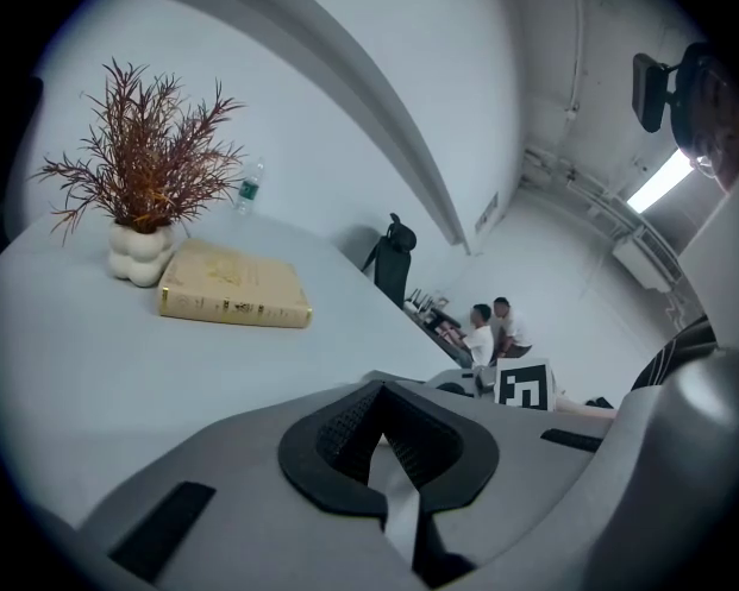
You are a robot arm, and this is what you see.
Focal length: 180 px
The surface at (263, 375): how much farther than the surface at (503, 377) (metres)?
0.04

How far does the surface at (500, 205) lie from the point of view of this shot (metres)?
2.04

Farther one, the surface at (412, 217) or the surface at (525, 290)?
surface at (525, 290)

If you stretched a string from the surface at (503, 377) straight to the surface at (263, 375), how long would it be (metres)?
0.28

Tell me the distance from the viewpoint to the surface at (492, 181). I need it in metres.
1.46

Along the viewing direction, how far away is the surface at (495, 173) (metres)?
1.40

How much distance lies between the surface at (495, 173) and the surface at (412, 217), point to point (metres)?
1.14

